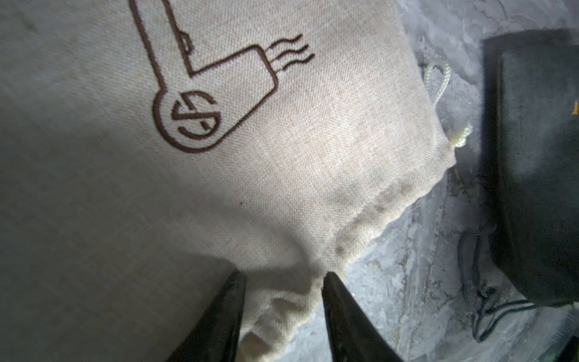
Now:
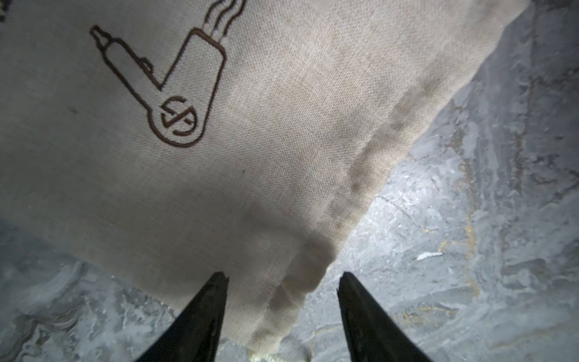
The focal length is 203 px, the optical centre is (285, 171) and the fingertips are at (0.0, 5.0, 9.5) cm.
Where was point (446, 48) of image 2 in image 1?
[420, 168]
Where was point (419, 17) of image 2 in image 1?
[414, 141]
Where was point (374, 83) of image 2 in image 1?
[372, 169]
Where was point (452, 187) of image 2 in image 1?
[396, 295]
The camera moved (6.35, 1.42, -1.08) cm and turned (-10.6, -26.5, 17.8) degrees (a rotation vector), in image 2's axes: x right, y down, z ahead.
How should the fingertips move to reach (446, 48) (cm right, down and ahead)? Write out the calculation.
In image 1: (420, 168)
Lens distortion: small
With the camera's turn undone = (420, 168) rotated by (10.6, 26.5, -17.8) degrees = (630, 19)
Disparity in x = 630 − 446 = 184 px
Pixels from centre = 630 − 285 = 345 px
Depth = (focal length × move right − pixels from centre × move ahead) / disparity = (203 × 6.35 − 345 × (-1.08)) / 184 = (1289.05 − (-372.6)) / 184 = 1661.65 / 184 = 9.0 cm
Right of the camera ≈ 7.2 cm
Down from the camera ≈ -5.1 cm
Offset = (right, down, depth) − fingertips = (7.2, -5.1, 9.0) − (0.0, 5.0, 9.5) = (7.2, -10.1, -0.5) cm
Would the fingertips close on that exact spot? no
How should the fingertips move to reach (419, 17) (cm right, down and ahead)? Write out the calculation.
In image 1: (414, 141)
Lens distortion: small
With the camera's turn undone = (414, 141) rotated by (10.6, 26.5, -17.8) degrees = (606, -23)
Disparity in x = 606 − 419 = 187 px
Pixels from centre = 606 − 285 = 321 px
Depth = (focal length × move right − pixels from centre × move ahead) / disparity = (203 × 6.35 − 321 × (-1.08)) / 187 = (1289.05 − (-346.68)) / 187 = 1635.73 / 187 = 8.7 cm
Right of the camera ≈ 5.9 cm
Down from the camera ≈ -6.2 cm
Offset = (right, down, depth) − fingertips = (5.9, -6.2, 8.7) − (0.0, 5.0, 9.5) = (5.9, -11.2, -0.8) cm
Would the fingertips close on that exact spot? no
